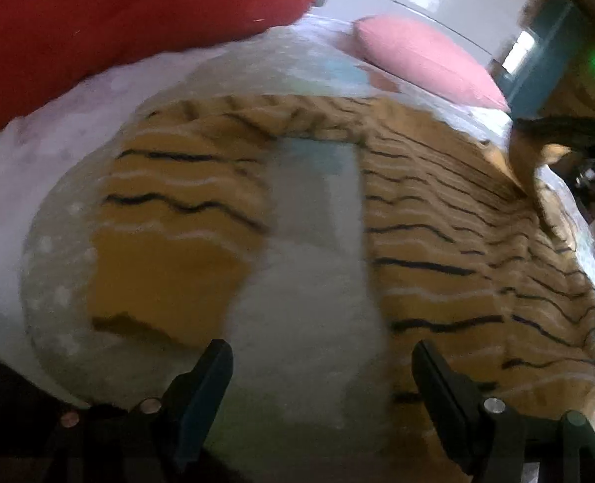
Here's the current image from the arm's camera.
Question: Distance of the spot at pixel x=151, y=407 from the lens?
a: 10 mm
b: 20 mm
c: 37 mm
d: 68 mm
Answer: d

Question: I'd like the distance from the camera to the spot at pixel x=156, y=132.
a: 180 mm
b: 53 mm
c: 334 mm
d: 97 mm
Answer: a

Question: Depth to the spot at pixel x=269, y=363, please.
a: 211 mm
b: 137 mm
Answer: b

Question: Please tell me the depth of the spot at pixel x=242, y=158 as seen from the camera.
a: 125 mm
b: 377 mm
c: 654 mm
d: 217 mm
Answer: d

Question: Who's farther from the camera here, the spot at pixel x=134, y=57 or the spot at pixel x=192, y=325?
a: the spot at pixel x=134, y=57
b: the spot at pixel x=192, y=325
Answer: a

